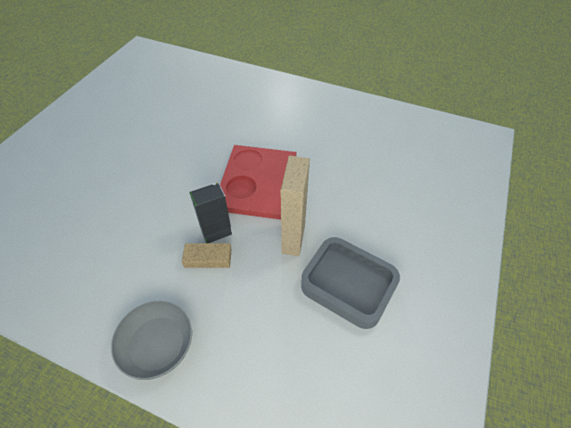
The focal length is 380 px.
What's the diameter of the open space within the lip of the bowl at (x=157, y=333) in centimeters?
9.2 cm
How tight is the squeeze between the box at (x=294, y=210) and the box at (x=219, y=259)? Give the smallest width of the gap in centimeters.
7.4 cm
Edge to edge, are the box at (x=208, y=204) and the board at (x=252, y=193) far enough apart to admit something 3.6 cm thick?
no
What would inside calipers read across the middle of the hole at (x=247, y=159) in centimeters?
5.0 cm
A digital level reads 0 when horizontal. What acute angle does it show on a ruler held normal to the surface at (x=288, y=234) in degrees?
0 deg
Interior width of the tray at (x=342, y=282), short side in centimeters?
7.5 cm
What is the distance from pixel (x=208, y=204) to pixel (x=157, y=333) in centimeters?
17.6 cm
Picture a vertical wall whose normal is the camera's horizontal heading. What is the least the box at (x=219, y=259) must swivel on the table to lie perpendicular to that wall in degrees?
90 deg
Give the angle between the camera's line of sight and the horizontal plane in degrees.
53 deg
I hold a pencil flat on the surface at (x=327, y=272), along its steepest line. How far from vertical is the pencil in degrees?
90 deg
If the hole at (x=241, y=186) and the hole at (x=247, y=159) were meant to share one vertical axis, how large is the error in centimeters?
6.2 cm
